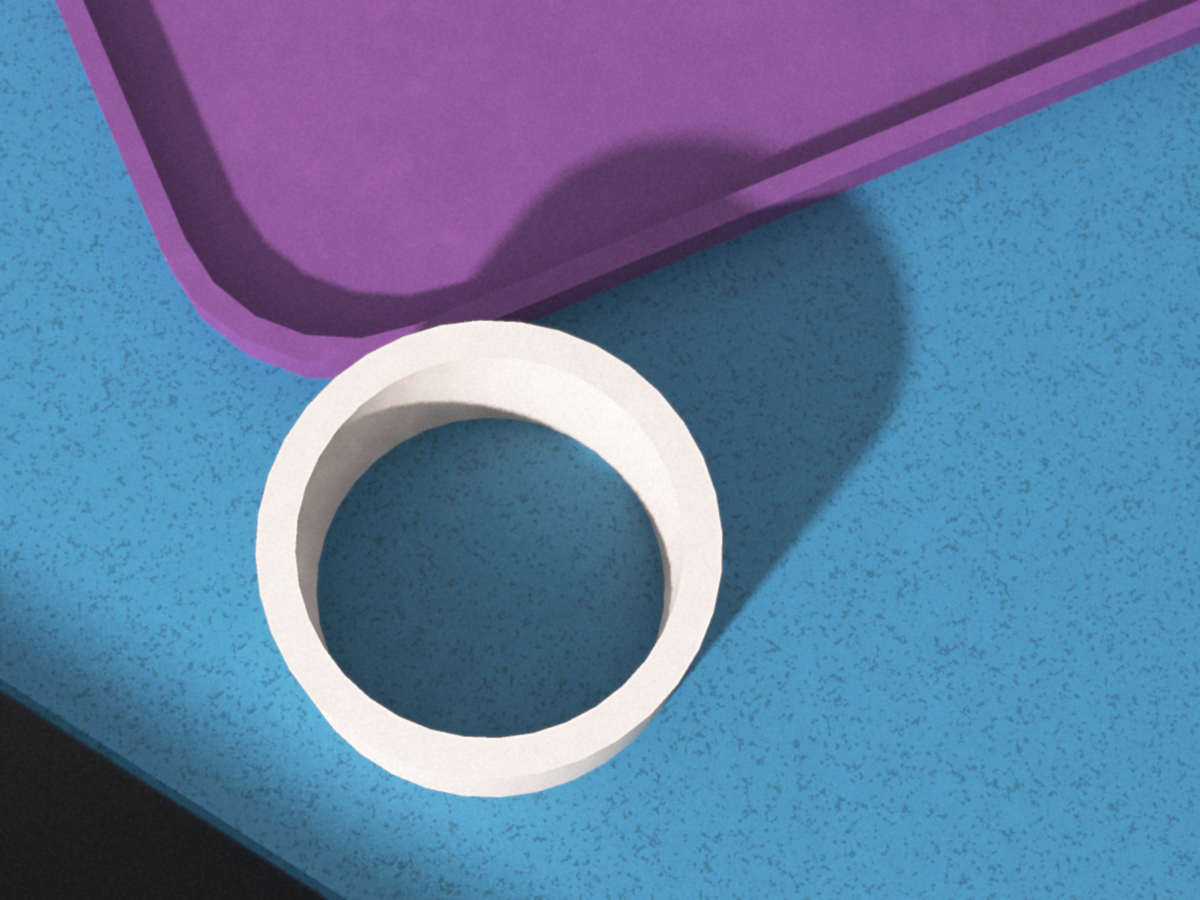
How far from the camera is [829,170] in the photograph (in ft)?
1.518

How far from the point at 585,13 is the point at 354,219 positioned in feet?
0.241

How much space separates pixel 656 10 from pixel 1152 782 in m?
0.207

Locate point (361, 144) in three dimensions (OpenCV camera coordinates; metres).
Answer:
(-0.054, -0.070, 0.470)

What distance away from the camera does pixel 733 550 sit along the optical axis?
0.455 metres

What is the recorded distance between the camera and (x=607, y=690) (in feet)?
1.463

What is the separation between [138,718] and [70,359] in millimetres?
82

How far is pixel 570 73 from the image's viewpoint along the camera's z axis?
47.6cm

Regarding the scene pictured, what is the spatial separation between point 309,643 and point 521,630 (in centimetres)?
6.4

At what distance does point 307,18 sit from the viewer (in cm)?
47.7

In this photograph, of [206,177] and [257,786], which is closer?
[257,786]

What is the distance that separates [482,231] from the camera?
0.466 metres

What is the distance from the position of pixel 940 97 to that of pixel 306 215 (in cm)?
14.9

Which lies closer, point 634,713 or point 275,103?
point 634,713

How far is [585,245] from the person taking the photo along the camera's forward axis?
467mm

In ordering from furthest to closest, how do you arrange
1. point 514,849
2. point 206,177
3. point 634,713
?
1. point 206,177
2. point 514,849
3. point 634,713

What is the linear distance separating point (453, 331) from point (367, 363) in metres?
0.018

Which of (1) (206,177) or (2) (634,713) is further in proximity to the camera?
(1) (206,177)

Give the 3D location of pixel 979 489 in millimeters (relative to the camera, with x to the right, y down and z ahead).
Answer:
(85, 9, 461)

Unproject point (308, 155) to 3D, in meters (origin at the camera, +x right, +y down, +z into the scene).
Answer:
(-0.066, -0.067, 0.469)

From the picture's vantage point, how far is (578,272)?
1.490ft

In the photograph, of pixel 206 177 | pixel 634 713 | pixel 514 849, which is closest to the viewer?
pixel 634 713

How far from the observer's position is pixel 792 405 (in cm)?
46.3
